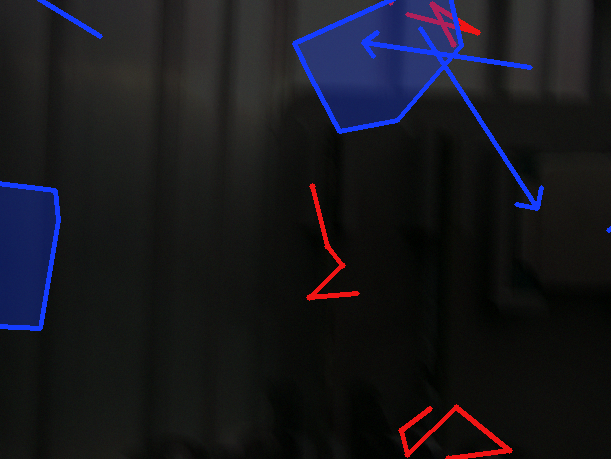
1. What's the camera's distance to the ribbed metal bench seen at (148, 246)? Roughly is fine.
around 0.19 metres
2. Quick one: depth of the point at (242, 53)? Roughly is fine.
around 0.19 metres
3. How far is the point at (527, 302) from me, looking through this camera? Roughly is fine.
around 0.17 metres
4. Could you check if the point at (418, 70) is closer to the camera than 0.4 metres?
yes
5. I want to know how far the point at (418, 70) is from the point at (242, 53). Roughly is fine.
around 0.06 metres
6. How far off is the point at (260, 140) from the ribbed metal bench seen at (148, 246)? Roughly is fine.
around 0.06 metres
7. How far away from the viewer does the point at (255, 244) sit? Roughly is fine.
around 0.19 metres
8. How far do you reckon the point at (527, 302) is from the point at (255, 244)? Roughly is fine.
around 0.10 metres
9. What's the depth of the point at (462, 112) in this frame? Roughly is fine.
around 0.18 metres
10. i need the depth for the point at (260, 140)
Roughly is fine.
around 0.19 metres
